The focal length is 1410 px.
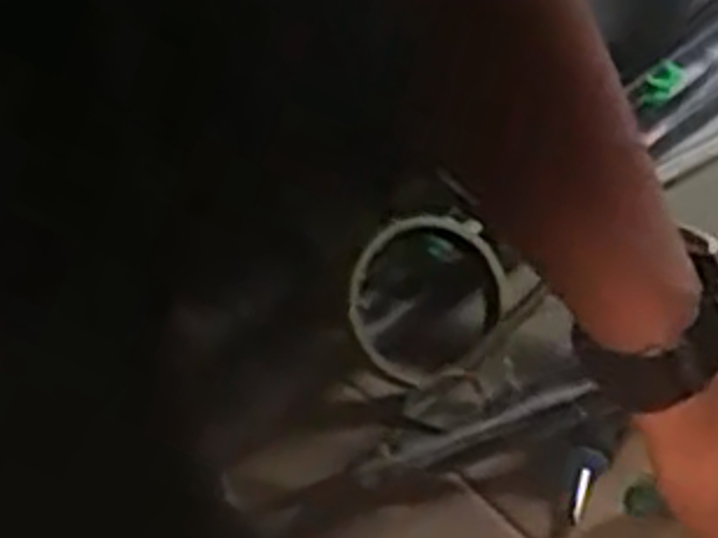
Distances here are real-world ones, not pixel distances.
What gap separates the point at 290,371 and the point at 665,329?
1.013 ft

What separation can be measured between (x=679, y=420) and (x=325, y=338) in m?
0.280

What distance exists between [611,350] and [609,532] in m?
0.171

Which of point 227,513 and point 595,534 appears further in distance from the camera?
point 595,534

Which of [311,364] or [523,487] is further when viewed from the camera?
[311,364]

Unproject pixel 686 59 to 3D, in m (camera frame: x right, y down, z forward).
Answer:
(0.204, -0.131, 0.873)

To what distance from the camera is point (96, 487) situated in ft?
1.412

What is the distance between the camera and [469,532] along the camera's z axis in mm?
644

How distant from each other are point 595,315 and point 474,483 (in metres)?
0.205

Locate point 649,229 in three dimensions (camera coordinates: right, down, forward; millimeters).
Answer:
(93, -13, 451)

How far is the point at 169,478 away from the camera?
0.430 m

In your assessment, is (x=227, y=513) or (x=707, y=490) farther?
(x=707, y=490)

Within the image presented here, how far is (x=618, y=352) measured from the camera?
1.611ft

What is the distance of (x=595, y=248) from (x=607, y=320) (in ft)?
0.111

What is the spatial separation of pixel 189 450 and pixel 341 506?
24.2cm

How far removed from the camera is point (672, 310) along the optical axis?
1.547ft

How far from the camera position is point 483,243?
721mm

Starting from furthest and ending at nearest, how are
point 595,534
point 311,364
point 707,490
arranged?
point 311,364, point 595,534, point 707,490

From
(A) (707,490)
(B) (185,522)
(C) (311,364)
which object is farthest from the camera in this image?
(C) (311,364)

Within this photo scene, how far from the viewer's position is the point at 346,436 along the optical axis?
696mm

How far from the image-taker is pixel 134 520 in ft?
1.413

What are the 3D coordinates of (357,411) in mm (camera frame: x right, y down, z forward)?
(0, 72, 713)
